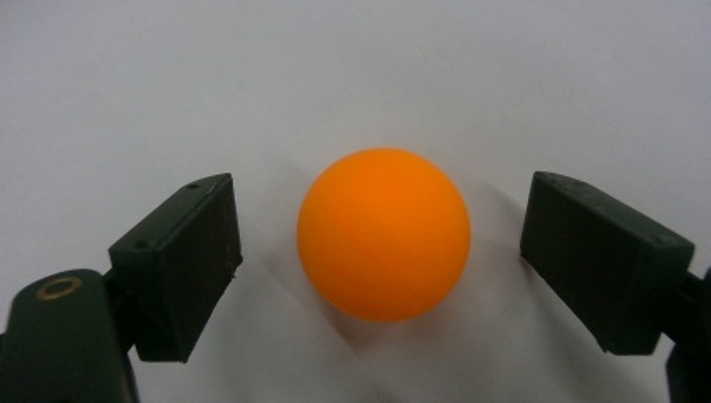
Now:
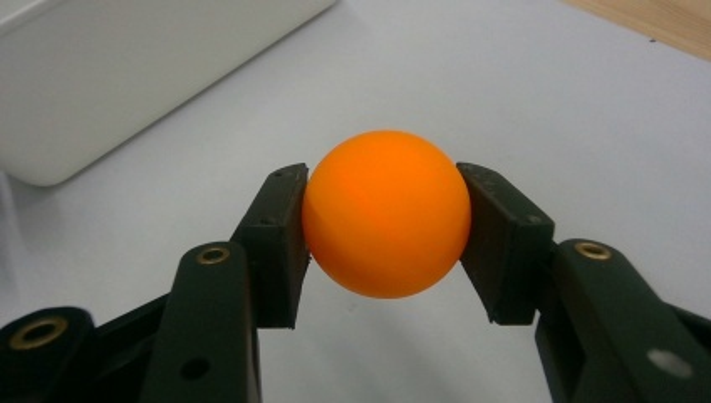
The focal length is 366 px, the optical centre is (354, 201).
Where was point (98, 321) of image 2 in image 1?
out of view
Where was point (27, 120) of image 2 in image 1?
out of view
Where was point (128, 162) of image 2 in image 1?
out of view
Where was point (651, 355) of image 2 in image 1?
on the gripper
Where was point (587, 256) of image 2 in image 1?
on the gripper
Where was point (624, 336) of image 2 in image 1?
on the gripper
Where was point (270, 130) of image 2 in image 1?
[78, 37]
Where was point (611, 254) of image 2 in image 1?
on the gripper
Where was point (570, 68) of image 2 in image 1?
out of view
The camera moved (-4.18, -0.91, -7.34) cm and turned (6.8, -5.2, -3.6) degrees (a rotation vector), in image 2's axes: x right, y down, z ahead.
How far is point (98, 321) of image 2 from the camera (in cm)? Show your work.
In image 1: out of view, so can't triangulate
Depth ≈ 19.5 cm
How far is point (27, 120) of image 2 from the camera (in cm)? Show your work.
In image 1: out of view, so can't triangulate
Depth ≈ 20.4 cm
